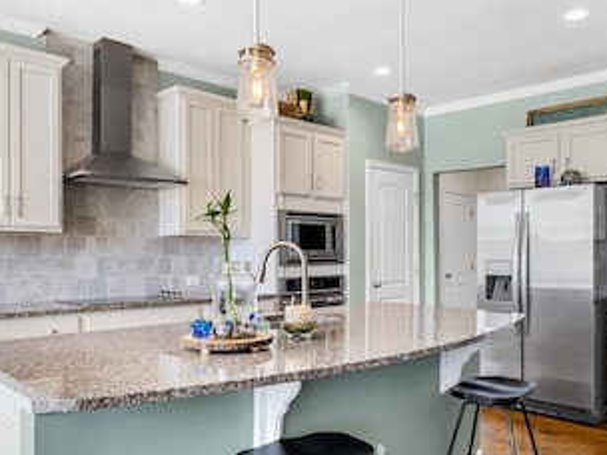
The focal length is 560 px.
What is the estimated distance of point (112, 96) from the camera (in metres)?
4.01

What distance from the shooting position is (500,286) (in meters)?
4.42

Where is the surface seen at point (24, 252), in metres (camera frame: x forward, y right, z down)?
(3.76, -1.80, 0.18)

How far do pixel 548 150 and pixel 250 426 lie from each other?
373 cm

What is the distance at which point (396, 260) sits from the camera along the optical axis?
17.8ft

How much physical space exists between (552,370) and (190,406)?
332 centimetres

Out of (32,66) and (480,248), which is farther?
(480,248)

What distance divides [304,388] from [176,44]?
9.85ft

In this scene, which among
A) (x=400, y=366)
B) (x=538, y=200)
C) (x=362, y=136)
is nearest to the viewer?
(x=400, y=366)

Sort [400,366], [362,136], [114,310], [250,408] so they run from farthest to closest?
[362,136] > [114,310] > [400,366] > [250,408]

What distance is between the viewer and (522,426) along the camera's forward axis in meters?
3.90

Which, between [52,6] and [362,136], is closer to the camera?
[52,6]

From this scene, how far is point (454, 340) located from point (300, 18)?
2446 millimetres

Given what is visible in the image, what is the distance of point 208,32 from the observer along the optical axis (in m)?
3.90

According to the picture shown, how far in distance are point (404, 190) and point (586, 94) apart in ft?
5.92

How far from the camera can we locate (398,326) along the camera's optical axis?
2425mm

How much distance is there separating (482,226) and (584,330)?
3.69 feet

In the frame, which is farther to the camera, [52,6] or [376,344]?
[52,6]

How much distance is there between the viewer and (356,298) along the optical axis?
16.4ft

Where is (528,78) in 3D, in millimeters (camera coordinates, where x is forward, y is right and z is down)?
(4763, 1920, -1248)

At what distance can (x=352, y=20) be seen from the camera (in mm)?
3660

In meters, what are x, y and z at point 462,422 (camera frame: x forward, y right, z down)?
(2.74, 0.81, 0.99)

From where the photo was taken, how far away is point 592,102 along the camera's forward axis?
4.57 m
